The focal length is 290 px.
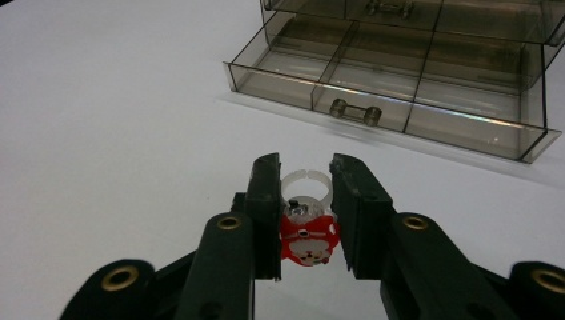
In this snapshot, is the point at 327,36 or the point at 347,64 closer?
the point at 347,64

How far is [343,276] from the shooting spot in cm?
15.2

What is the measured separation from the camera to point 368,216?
0.074m

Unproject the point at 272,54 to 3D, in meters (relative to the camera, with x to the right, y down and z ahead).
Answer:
(-0.010, -0.106, 0.291)

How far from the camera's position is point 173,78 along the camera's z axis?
0.283 metres

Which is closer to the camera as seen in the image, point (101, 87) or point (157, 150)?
point (157, 150)

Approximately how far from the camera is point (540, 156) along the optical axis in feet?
0.612

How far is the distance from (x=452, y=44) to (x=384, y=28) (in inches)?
2.49

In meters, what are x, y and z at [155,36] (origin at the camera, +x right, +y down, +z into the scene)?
(-0.150, -0.146, 0.341)

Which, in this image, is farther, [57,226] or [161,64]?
[161,64]

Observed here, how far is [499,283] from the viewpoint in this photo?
0.204 feet

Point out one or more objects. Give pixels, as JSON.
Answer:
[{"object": "toy ring", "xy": [304, 234]}]

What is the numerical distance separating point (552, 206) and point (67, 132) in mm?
352

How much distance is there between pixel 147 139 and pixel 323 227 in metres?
0.192

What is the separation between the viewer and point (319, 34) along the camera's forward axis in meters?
0.302

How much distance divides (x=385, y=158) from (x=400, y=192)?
28 mm

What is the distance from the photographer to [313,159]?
0.667 ft

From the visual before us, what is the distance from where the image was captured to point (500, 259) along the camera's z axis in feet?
0.490
